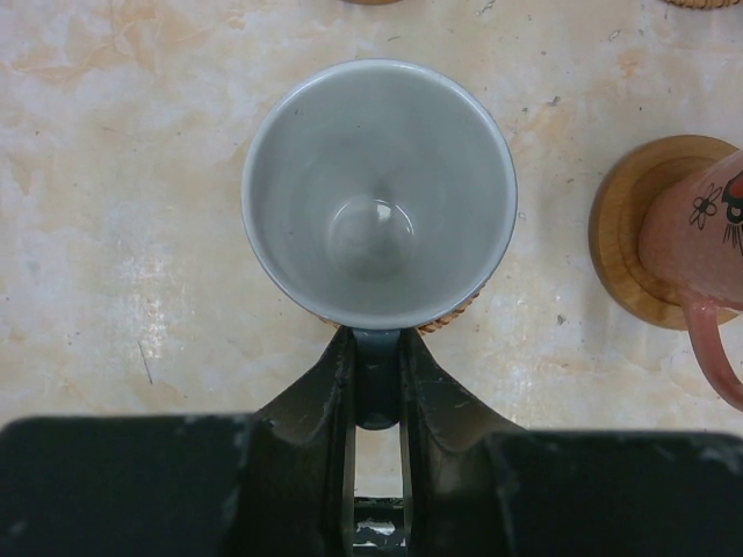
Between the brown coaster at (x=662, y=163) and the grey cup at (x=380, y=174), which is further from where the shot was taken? The brown coaster
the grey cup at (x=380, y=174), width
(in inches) ~2.6 inches
